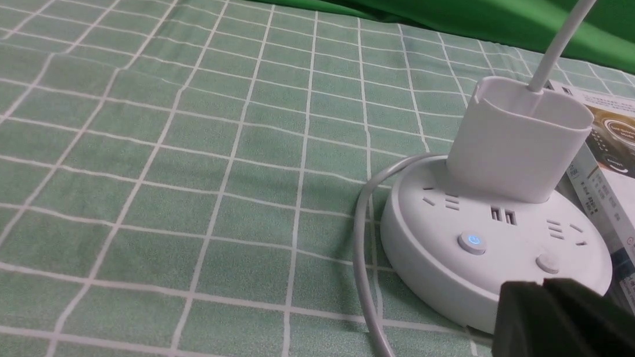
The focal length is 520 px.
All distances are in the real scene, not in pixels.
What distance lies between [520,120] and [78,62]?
340 millimetres

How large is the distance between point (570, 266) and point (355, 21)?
1.369ft

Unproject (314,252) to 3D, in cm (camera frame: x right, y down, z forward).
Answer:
(-0.2, 4.3, 30.3)

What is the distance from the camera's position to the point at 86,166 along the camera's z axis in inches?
13.11

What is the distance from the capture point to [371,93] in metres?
0.48

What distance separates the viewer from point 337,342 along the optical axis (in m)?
0.26

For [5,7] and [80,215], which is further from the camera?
[5,7]

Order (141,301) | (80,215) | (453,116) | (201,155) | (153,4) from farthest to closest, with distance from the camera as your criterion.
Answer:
(153,4), (453,116), (201,155), (80,215), (141,301)

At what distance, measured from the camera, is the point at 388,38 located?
59.3cm

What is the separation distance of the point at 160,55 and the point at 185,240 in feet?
0.76

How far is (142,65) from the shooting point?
1.470 feet

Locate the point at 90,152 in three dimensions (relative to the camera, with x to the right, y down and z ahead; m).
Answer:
(-0.145, -0.017, 0.344)

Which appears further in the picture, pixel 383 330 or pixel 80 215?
pixel 80 215

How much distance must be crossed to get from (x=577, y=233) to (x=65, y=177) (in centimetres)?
30.9

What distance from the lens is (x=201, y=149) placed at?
36.7cm

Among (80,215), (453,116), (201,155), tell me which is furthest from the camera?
(453,116)

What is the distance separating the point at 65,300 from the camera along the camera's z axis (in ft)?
0.83

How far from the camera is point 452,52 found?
1.944 feet

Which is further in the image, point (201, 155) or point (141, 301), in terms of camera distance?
point (201, 155)

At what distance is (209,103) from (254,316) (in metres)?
0.21

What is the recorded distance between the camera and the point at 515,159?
311mm

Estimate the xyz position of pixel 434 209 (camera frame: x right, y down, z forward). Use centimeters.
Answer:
(6.8, 1.8, 30.4)

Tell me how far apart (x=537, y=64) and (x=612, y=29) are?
104 millimetres
